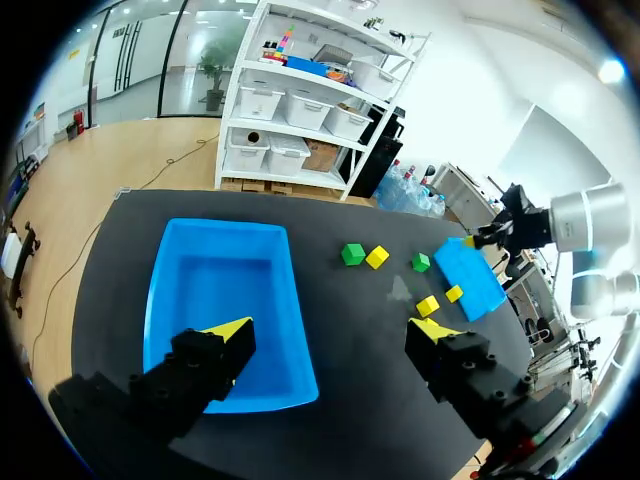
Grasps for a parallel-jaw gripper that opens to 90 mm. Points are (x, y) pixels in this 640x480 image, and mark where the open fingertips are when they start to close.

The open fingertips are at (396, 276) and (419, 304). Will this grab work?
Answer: No

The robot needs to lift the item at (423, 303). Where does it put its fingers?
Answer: [[412, 296], [437, 319]]

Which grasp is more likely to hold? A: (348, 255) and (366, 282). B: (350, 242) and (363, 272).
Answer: B

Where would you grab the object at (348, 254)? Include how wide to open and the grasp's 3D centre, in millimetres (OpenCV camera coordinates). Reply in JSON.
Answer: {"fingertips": [[342, 244], [358, 270]], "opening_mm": 62, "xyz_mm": [39, 24, 402]}

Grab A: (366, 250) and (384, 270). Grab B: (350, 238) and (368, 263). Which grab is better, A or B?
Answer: A

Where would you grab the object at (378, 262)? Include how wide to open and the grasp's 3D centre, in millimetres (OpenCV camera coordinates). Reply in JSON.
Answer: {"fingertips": [[362, 248], [388, 270]], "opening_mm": 72, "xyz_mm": [94, 31, 426]}

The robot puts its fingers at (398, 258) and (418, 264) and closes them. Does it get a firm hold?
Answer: No

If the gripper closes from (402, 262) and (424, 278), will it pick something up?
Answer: No

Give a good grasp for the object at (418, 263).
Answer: [[412, 252], [424, 278]]

